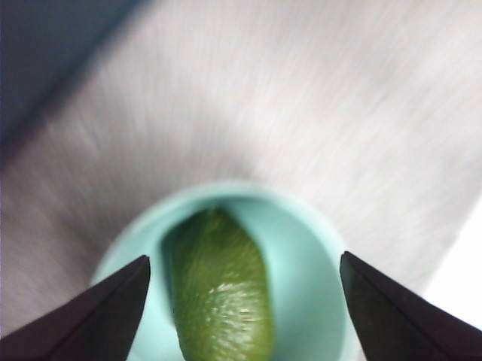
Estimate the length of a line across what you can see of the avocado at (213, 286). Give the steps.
True span ≈ 4.6 cm
Edges: (172, 289), (267, 283)
Span in pixels = √((267 - 172)² + (289 - 283)²) = 95 px
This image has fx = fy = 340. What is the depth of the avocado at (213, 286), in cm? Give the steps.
Distance from the camera = focal length · true span / span in pixels = 340 · 4.6 / 95 = 16.5 cm
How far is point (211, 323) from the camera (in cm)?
15.7
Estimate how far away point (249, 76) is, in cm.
21.7
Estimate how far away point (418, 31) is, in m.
0.25
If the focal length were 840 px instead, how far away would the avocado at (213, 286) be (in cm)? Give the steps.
Distance from the camera = focal length · true span / span in pixels = 840 · 4.6 / 95 = 40.7 cm
